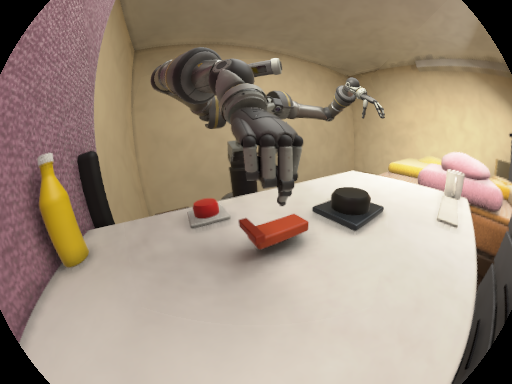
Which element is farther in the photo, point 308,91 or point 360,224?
point 308,91

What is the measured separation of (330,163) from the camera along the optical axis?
3596mm

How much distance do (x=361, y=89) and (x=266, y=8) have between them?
74.24 inches

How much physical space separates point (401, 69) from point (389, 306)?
177.90 inches

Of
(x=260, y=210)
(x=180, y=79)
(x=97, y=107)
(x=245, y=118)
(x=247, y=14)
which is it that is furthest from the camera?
(x=247, y=14)

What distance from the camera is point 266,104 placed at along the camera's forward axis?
203 mm

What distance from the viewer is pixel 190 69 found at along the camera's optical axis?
0.22 metres

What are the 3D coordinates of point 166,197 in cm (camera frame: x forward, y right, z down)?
(226.6, -132.0, 8.1)

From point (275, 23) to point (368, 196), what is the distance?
104.28 inches

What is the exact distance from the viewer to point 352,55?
218.8cm

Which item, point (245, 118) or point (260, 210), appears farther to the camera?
point (260, 210)

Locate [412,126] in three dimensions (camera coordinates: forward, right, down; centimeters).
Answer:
(230.6, 331.0, -138.6)

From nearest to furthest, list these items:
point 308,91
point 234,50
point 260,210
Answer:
point 260,210 < point 234,50 < point 308,91

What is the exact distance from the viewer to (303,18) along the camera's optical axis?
1.35m

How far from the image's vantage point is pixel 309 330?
114 millimetres

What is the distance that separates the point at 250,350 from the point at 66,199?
1.244 ft

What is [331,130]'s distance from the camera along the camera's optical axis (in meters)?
3.40

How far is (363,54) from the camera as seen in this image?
2.04 meters

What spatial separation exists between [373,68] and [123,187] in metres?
5.07

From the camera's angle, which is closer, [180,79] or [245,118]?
[245,118]

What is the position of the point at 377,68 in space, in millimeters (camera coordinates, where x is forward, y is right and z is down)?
(2456, 2810, -2856)

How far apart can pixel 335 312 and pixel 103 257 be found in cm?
38.5

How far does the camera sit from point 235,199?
0.49 meters
